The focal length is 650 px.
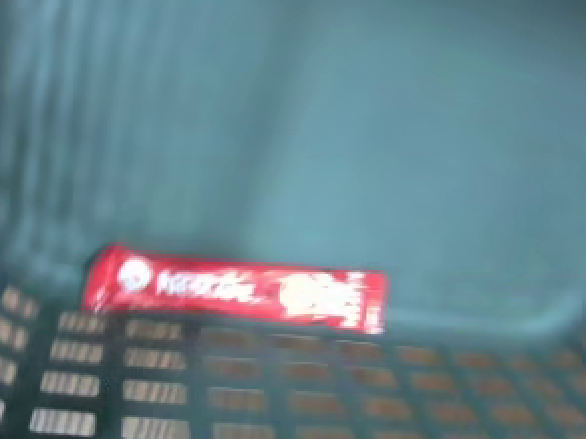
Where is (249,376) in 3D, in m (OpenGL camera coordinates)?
(-0.020, -0.073, -0.298)

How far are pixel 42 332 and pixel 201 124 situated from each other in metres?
0.118

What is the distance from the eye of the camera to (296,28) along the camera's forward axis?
0.304 metres

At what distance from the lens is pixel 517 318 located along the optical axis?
37.9 centimetres

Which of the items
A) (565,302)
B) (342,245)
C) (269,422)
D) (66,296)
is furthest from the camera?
(565,302)

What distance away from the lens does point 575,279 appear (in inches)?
14.95

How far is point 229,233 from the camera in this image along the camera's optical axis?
327mm

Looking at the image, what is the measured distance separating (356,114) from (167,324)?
13.9 cm

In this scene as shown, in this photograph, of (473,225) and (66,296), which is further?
(473,225)

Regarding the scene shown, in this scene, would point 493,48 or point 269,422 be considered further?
point 493,48

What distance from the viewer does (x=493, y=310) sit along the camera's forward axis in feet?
1.227

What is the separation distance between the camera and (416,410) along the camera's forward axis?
30.7cm

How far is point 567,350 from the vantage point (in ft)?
1.241

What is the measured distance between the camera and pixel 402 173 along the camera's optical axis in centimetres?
33.7

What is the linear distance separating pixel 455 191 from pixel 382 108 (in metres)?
0.064

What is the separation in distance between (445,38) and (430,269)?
12.4 cm

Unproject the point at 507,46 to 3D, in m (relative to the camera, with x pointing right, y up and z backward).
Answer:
(0.110, 0.088, -0.326)

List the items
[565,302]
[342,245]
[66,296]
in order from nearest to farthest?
1. [66,296]
2. [342,245]
3. [565,302]

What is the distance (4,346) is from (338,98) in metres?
0.186

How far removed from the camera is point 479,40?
0.323 metres

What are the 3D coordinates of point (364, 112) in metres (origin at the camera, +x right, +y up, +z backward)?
(0.036, 0.053, -0.323)

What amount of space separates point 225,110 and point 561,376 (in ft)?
0.787
